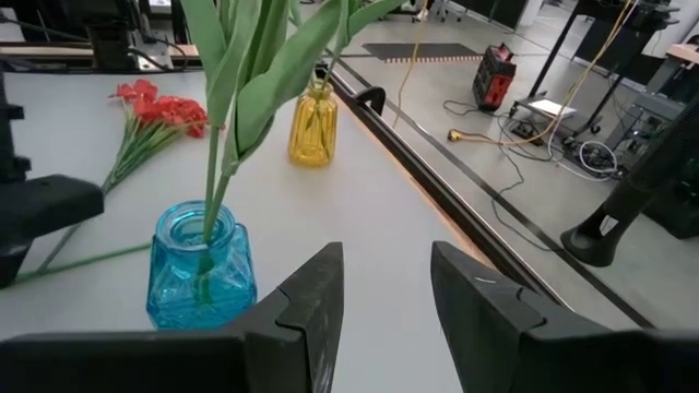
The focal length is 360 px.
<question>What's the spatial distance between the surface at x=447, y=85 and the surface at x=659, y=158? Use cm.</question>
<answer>241.8 centimetres</answer>
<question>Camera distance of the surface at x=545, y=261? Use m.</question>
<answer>1.897 metres</answer>
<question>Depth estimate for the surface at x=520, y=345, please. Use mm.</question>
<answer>59 millimetres</answer>
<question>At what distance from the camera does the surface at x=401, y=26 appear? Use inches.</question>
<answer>209.2 inches</answer>
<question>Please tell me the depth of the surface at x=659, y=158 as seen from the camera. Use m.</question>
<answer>1.600 metres</answer>
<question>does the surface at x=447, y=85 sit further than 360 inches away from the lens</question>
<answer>nope</answer>
